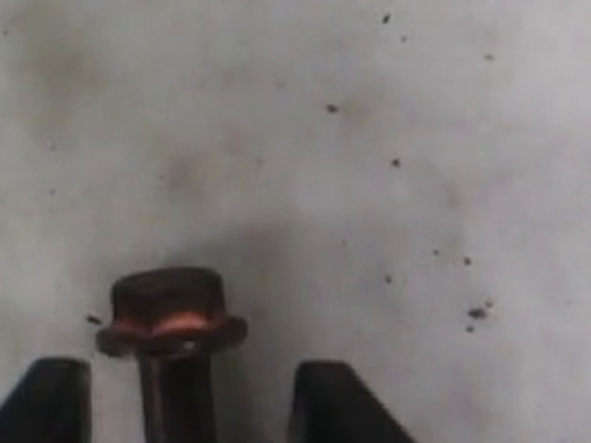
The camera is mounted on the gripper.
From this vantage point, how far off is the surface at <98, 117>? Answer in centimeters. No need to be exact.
~15 centimetres
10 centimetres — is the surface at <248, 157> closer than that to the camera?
no
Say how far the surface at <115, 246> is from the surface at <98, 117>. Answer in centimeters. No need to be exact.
~2 centimetres
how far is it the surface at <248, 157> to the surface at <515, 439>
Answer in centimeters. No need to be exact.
~5 centimetres
